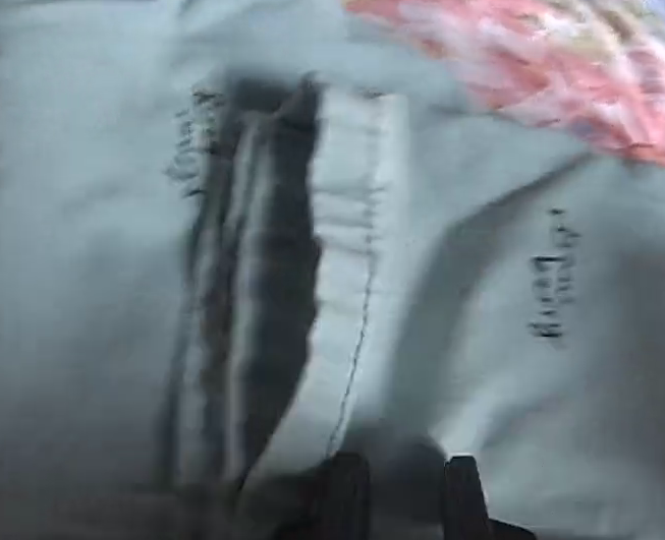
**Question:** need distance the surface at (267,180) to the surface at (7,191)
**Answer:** Roughly 0.061m in a straight line.

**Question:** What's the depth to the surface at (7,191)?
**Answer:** I'd estimate 0.127m.

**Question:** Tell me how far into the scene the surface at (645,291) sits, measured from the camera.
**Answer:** 0.163m.

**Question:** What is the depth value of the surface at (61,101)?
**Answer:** About 0.144m.

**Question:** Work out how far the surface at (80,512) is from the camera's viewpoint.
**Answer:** Around 0.099m.

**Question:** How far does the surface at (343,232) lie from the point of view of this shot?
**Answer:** Depth: 0.139m.

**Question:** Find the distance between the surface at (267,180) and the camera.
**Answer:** Approximately 0.145m.

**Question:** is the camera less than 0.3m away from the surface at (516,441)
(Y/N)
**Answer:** Y

